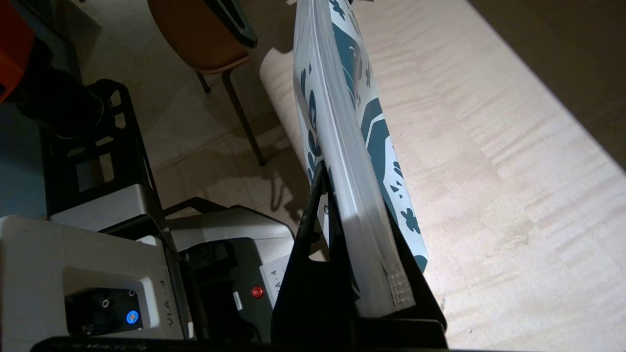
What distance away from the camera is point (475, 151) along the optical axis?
0.823 ft

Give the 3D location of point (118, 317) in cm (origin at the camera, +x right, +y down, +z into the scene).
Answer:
(-27.1, 19.7, 43.2)

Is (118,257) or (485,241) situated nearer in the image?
(485,241)

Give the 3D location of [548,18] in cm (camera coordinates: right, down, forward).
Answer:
(21.5, -14.4, 28.8)

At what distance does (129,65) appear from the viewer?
4.548 ft

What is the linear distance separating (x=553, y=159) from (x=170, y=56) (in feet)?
4.811

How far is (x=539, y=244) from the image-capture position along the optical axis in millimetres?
221

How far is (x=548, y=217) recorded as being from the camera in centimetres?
22.7

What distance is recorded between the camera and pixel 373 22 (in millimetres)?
309

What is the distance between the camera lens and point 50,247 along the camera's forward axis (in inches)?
10.19

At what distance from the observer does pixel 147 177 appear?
0.506 m

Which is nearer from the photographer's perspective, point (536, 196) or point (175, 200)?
point (536, 196)

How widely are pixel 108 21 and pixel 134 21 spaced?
0.492ft

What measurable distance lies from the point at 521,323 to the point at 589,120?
0.557 feet

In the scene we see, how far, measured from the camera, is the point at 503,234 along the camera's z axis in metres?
0.226

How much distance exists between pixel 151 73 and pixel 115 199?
1.068m

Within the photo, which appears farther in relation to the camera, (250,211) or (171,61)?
(171,61)

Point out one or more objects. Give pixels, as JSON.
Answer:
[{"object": "bag", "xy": [343, 97]}]
